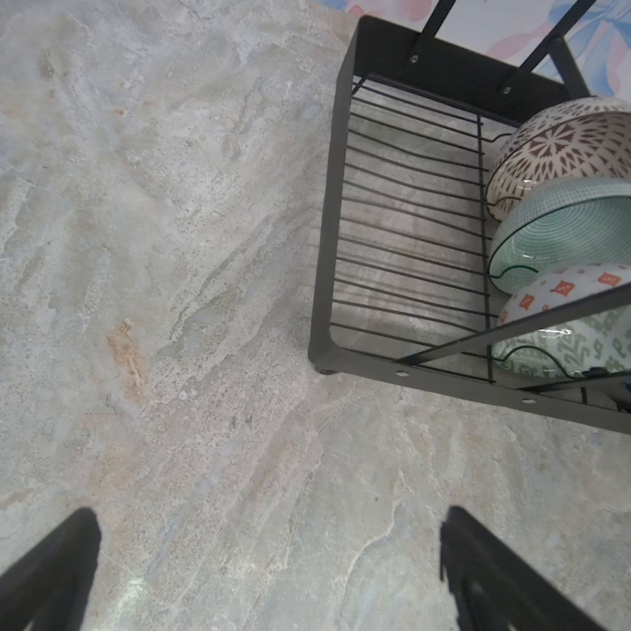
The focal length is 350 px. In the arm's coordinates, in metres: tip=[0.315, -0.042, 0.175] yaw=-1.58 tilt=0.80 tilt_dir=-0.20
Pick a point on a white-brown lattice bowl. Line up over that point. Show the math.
White-brown lattice bowl: pixel (566, 148)
Going straight down, the gripper lands at: (224, 477)
Gap right in the image ≈ 0.265 m
Gap up in the image ≈ 0.232 m
Image right, in the arm's axes = (cos(yaw), sin(yaw)) = (cos(-1.58), sin(-1.58)) = (-0.009, -1.000)
Image up, in the arm's axes = (-sin(yaw), cos(yaw)) = (1.000, -0.009)
Move = gap right · image right + gap up · image up = 0.265 · (-0.009, -1.000) + 0.232 · (1.000, -0.009) = (0.230, -0.267) m
New position = tip + move = (0.315, -0.042) + (0.230, -0.267) = (0.545, -0.309) m
Distance to move = √(0.230² + (-0.267)²) = 0.352 m
Lined up before moving (within 0.02 m)? 0.352 ≥ 0.02, so no
